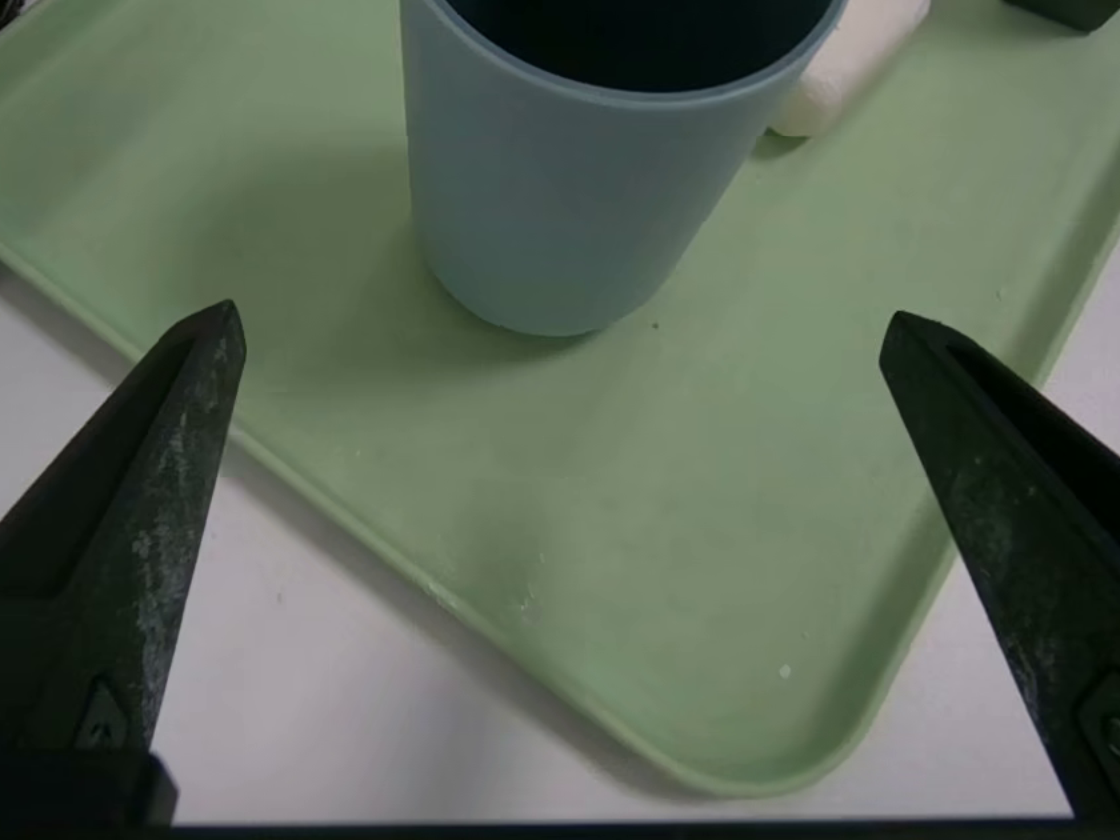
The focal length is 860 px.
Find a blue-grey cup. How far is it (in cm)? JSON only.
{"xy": [622, 4], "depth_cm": 18.5}
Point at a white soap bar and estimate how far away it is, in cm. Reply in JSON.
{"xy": [888, 4], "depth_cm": 23.1}
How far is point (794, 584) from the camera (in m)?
0.20
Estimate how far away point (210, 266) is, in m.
0.22
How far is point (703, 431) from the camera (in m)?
0.21
